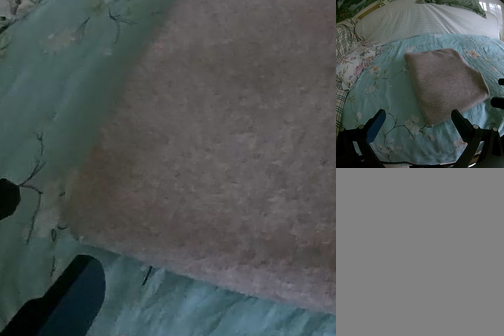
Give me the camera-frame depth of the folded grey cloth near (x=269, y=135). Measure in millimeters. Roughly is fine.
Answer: 206
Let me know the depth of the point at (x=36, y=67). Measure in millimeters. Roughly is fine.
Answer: 436
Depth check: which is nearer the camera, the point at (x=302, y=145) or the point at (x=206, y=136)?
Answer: point at (x=302, y=145)
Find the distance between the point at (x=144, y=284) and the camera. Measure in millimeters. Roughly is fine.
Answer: 220
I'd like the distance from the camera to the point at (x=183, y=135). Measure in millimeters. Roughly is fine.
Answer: 230
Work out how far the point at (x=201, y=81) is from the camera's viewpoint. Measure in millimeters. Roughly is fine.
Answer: 244
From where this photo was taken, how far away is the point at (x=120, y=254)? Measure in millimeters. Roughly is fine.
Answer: 238
